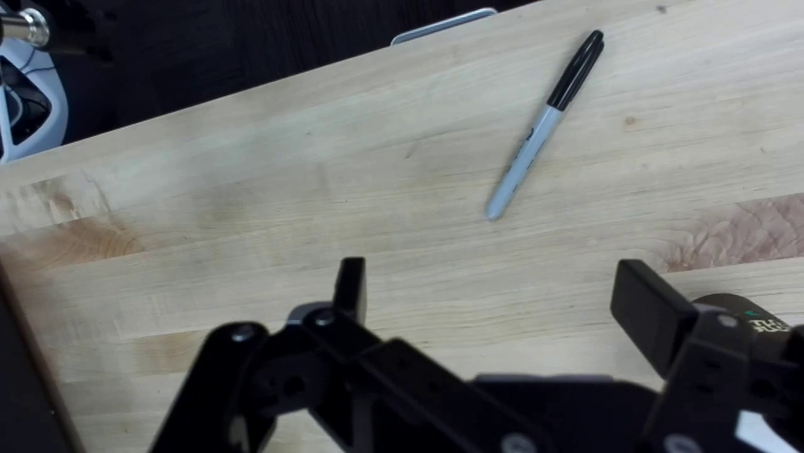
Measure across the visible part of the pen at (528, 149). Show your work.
Real size ≈ 14.0 cm
Edges: (487, 217), (601, 31)
Size in pixels = √((601 - 487)² + (217 - 31)²) = 218 px
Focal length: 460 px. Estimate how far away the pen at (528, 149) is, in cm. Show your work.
Depth = focal length × real size / size in pixels = 460 × 14.0 / 218 = 29.5 cm
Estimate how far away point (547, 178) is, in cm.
32.4
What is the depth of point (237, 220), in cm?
39.9
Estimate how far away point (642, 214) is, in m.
0.32
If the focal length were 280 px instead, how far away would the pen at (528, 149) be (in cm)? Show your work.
Depth = focal length × real size / size in pixels = 280 × 14.0 / 218 = 18.0 cm
